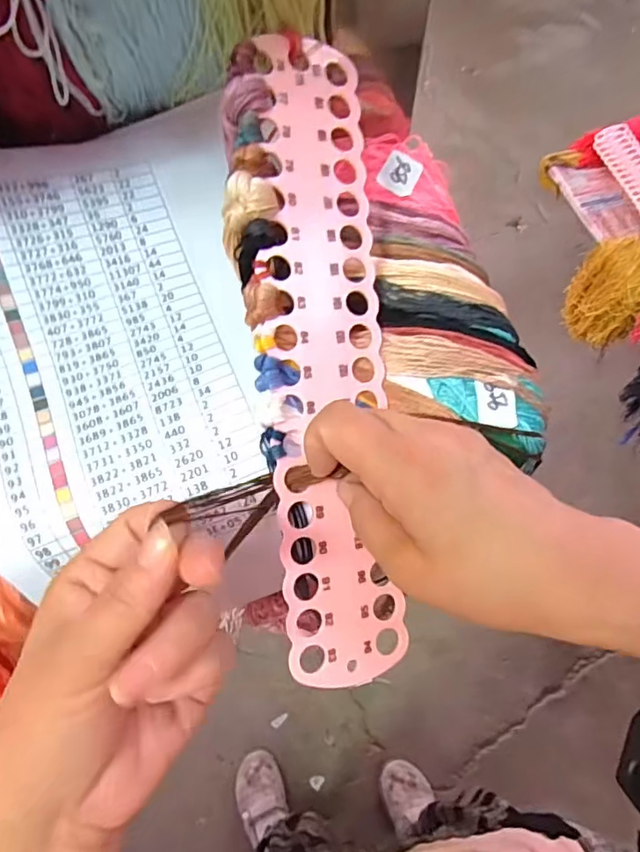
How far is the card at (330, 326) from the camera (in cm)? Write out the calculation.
Opposite edges: (289, 41), (351, 689)
Real size ~ 29.7 cm
Size in the image = sqrt((351 - 289)**2 + (689 - 41)**2) = 651 px
Focal length ~ 550 px
Distance = focal length * real size / size in the image = 550 * 29.7 / 651 = 25.1 cm
